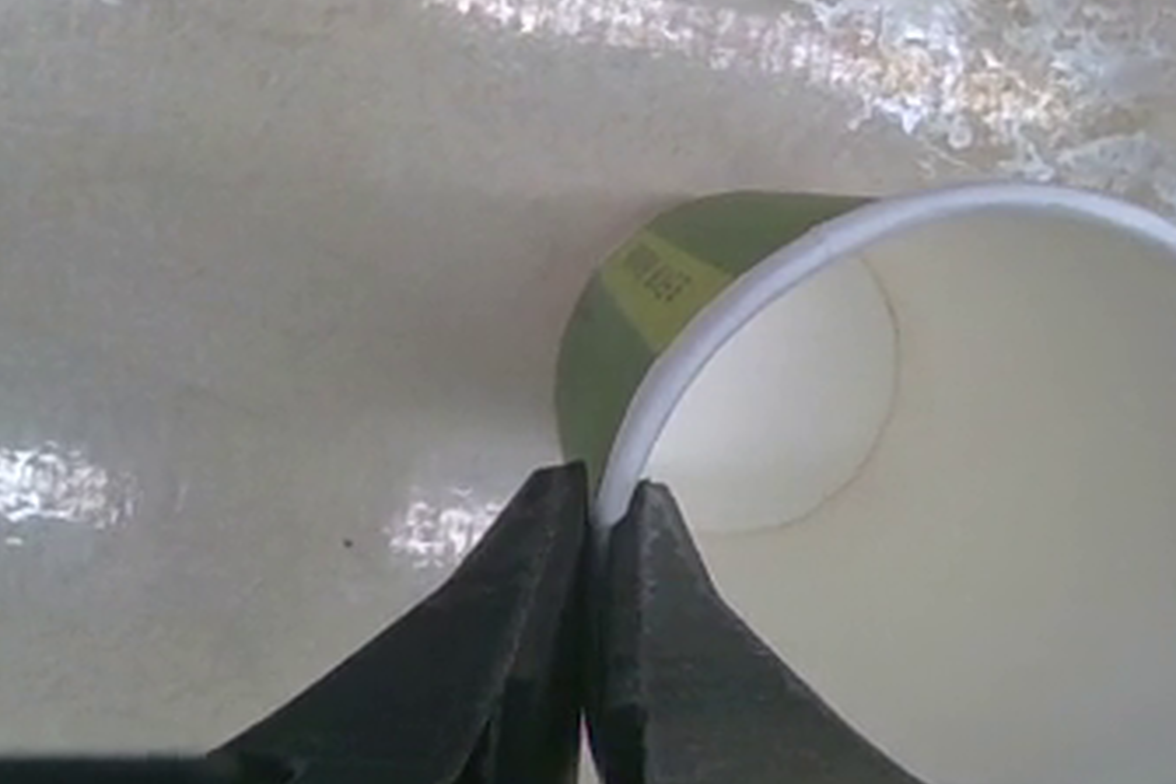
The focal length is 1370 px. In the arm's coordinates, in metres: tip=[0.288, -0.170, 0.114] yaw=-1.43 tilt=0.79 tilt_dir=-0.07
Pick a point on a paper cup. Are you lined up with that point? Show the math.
Paper cup: at (999, 449)
Going straight down, the gripper lands at: (507, 375)
Gap right in the image ≈ 0.067 m
Gap up in the image ≈ -0.004 m
Image right, in the arm's axes = (cos(yaw), sin(yaw)) = (cos(-1.43), sin(-1.43)) = (0.140, -0.990)
Image up, in the arm's axes = (-sin(yaw), cos(yaw)) = (0.990, 0.140)
Move = gap right × image right + gap up × image up = 0.067 × (0.140, -0.990) + (-0.004) × (0.990, 0.140) = (0.005, -0.067) m
New position = tip + move = (0.288, -0.170) + (0.005, -0.067) = (0.293, -0.237) m
Distance to move = √(0.005² + (-0.067)²) = 0.067 m
Lined up (within 0.02 m)? 0.067 ≥ 0.02, so no
